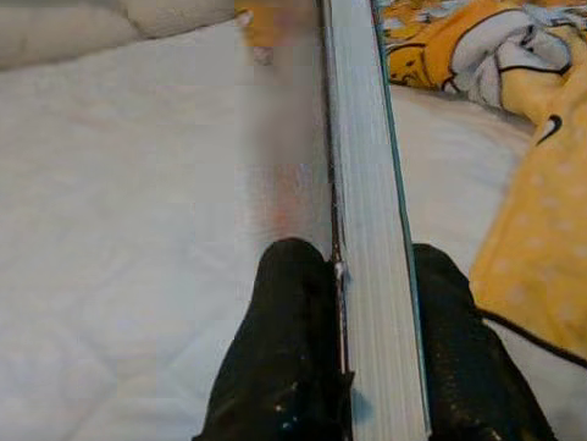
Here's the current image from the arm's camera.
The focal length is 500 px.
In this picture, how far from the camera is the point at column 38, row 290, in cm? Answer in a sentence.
From where the picture was taken, the point at column 38, row 290 is about 40.9 cm away.
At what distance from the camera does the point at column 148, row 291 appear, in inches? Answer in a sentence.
Looking through the camera, the point at column 148, row 291 is about 15.0 in away.
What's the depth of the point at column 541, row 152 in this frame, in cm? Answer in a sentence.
Looking through the camera, the point at column 541, row 152 is about 36.0 cm away.
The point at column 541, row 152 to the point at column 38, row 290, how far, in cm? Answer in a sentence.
Taking depth into account, the point at column 541, row 152 and the point at column 38, row 290 are 41.2 cm apart.
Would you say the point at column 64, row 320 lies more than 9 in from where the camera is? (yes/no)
Yes
